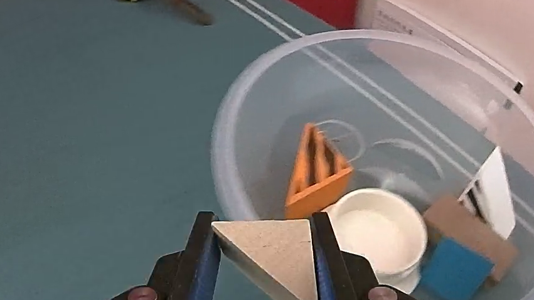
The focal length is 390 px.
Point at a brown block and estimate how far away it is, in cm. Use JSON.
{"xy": [472, 228], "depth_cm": 18.9}
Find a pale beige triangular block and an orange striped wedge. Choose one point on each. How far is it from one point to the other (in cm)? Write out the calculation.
Pale beige triangular block: pixel (274, 265), depth ≈ 9.7 cm
Orange striped wedge: pixel (318, 171), depth ≈ 19.3 cm
Gap across the image ≈ 2.7 cm
Depth gap = 19.3 − 9.7 = 9.6 cm
Distance = √(gap across the image² + depth gap²) = √(2.7² + 9.6²) = 10.0 cm
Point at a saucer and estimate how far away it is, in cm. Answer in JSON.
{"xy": [381, 234], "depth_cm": 18.0}
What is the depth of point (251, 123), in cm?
22.6
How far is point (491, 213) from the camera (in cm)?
18.9
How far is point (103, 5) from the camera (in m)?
0.36
